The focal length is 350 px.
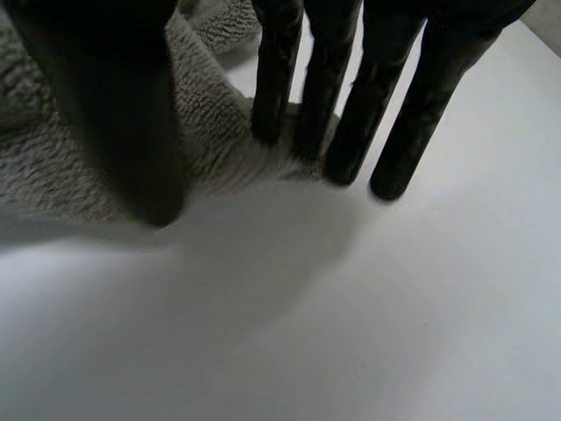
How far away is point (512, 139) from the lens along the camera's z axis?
15.98 inches

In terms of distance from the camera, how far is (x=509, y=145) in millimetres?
401

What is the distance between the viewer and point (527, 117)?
0.43 metres

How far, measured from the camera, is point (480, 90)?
0.43 m

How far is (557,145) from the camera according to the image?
0.42m

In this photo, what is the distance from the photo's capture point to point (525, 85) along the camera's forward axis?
46.0cm

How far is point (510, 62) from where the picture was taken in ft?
1.55

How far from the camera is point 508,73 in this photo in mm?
461

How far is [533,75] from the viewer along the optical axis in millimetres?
474
